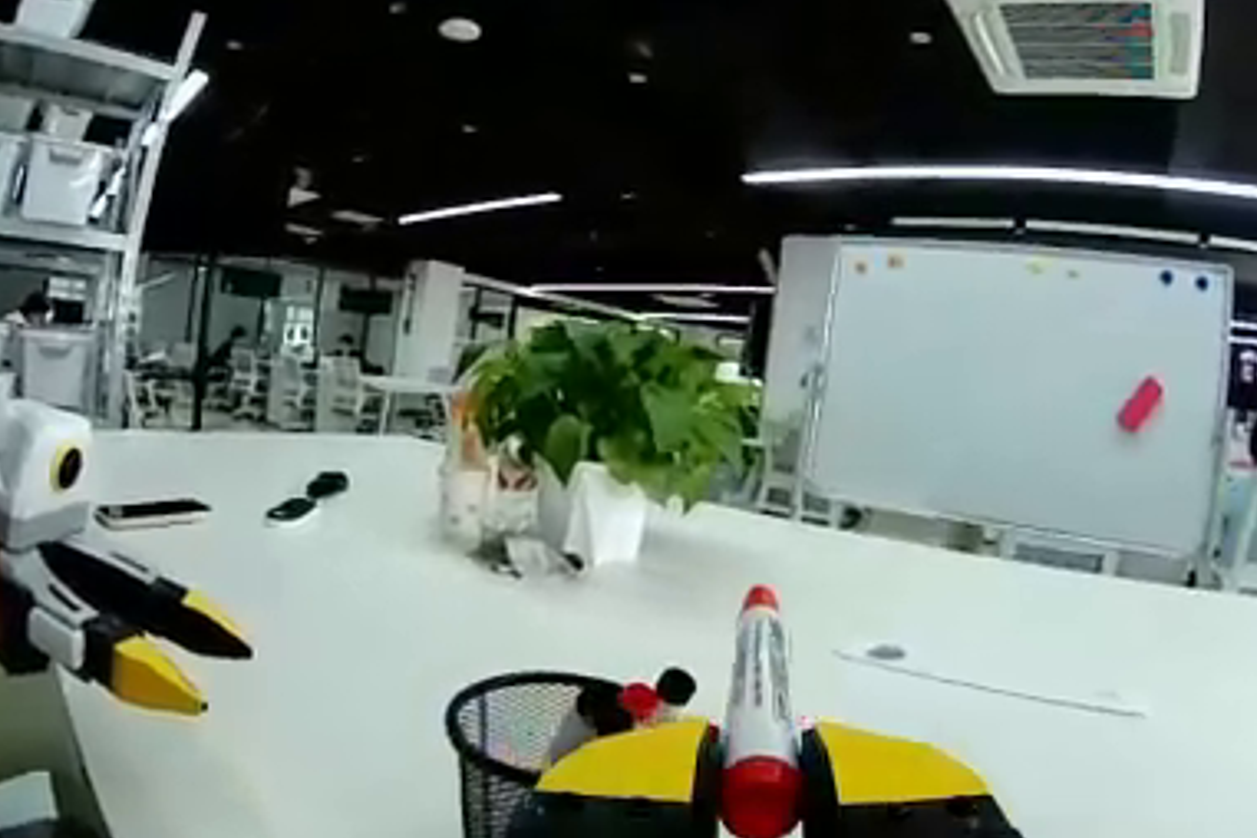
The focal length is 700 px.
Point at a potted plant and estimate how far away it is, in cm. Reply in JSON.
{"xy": [621, 414], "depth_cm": 76.9}
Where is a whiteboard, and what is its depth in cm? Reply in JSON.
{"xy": [988, 367], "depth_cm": 138.5}
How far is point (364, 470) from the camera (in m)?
1.245
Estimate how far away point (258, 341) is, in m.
5.127
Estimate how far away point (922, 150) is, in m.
3.876
